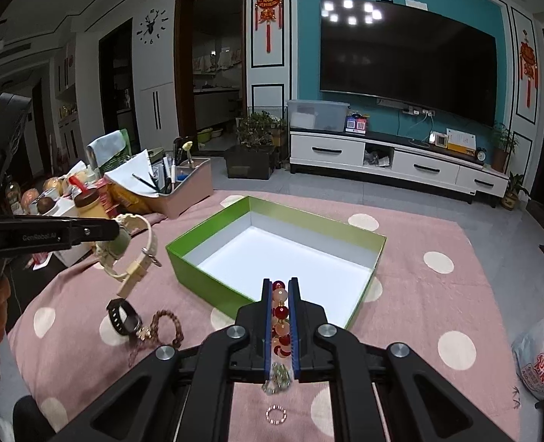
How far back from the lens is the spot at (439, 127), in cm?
155.5
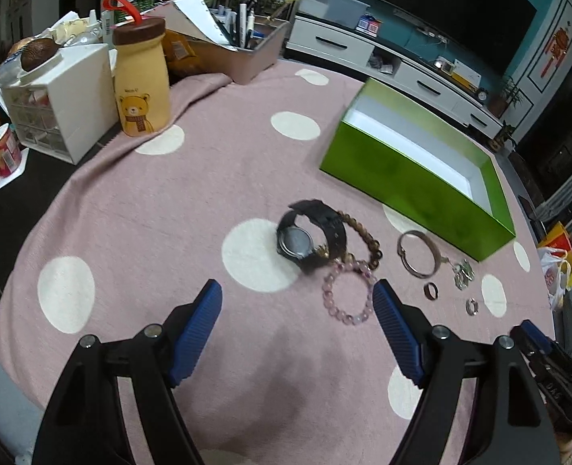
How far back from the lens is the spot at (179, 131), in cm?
27.0
